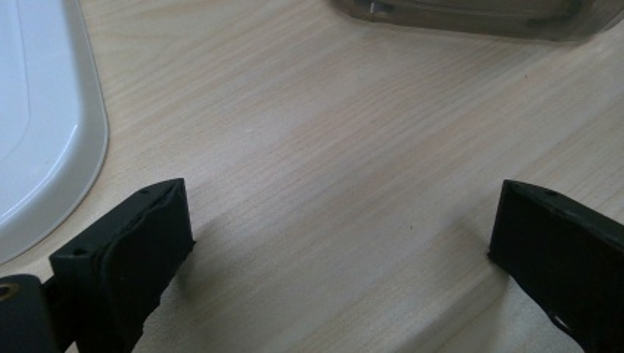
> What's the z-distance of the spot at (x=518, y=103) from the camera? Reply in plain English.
The camera sees the spot at (x=518, y=103) at a depth of 0.124 m.
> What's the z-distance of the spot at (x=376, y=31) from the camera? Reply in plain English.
The camera sees the spot at (x=376, y=31) at a depth of 0.141 m.
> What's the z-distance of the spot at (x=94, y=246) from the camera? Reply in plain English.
The camera sees the spot at (x=94, y=246) at a depth of 0.057 m.
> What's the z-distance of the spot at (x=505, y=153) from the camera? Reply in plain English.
The camera sees the spot at (x=505, y=153) at a depth of 0.114 m.
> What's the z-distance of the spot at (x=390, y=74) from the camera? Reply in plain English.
The camera sees the spot at (x=390, y=74) at a depth of 0.130 m.
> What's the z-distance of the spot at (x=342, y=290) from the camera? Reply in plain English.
The camera sees the spot at (x=342, y=290) at a depth of 0.094 m.
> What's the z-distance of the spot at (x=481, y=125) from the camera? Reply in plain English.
From the viewpoint of this photo, the spot at (x=481, y=125) is 0.120 m away.
